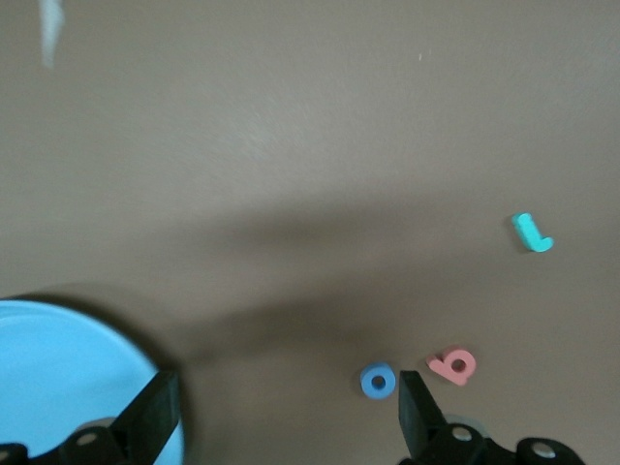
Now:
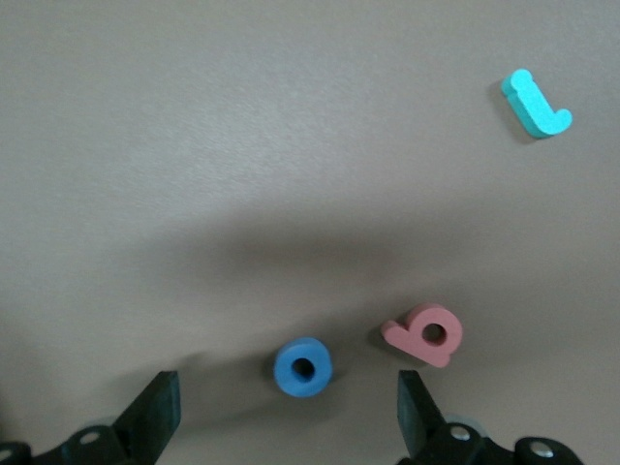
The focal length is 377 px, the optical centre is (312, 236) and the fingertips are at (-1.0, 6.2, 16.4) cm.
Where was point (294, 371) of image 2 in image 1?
[373, 383]
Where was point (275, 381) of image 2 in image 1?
[361, 388]
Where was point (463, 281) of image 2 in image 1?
[478, 334]
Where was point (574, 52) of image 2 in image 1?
[558, 204]
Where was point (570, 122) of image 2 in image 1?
[551, 245]
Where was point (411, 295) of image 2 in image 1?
[445, 340]
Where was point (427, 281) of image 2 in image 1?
[456, 332]
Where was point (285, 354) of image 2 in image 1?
[368, 372]
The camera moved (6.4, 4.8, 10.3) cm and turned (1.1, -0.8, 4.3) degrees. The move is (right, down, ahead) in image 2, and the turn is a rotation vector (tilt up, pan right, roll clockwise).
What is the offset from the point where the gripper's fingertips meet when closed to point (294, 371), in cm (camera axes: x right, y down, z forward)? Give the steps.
Same point in image 1: (373, 383)
Lens distortion: small
Corrected for the turn = (373, 383) rotated by (-1.1, 0.8, -4.3) degrees = (390, 387)
Parallax in x = 390 - 294 = 96 px
Pixels from centre = 390 - 312 = 78 px
Depth = (focal length × move right - pixels from centre × move ahead) / parallax = (377 × 6.4 - 78 × 10.3) / 96 = (2412.8 - 803.4) / 96 = 1609.4 / 96 = 16.8 cm
Right of the camera = (x - centre x) × depth / focal length = (294 - 312) × 16.8 / 377 = -0.8 cm
Down from the camera = (y - centre y) × depth / focal length = (371 - 236) × 16.8 / 377 = 6.0 cm
Offset = (right, down, depth) - fingertips = (-0.8, 6.0, 16.8) - (-1.0, 6.2, 16.4) = (0.2, -0.2, 0.4) cm
If I closed now, would that point be between the fingertips? yes
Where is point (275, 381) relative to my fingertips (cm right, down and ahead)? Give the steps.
Same point in image 1: (361, 388)
Lens distortion: small
Corrected for the turn = (361, 388) rotated by (-1.1, 0.8, -4.3) degrees = (378, 392)
Parallax in x = 378 - 275 = 103 px
Pixels from centre = 378 - 312 = 66 px
Depth = (focal length × move right - pixels from centre × move ahead) / parallax = (377 × 6.4 - 66 × 10.3) / 103 = (2412.8 - 679.8) / 103 = 1733 / 103 = 16.8 cm
Right of the camera = (x - centre x) × depth / focal length = (275 - 312) × 16.8 / 377 = -1.6 cm
Down from the camera = (y - centre y) × depth / focal length = (381 - 236) × 16.8 / 377 = 6.5 cm
Offset = (right, down, depth) - fingertips = (-1.6, 6.5, 16.8) - (-1.0, 6.2, 16.4) = (-0.6, 0.3, 0.4) cm
If I closed now, would that point be between the fingertips? yes
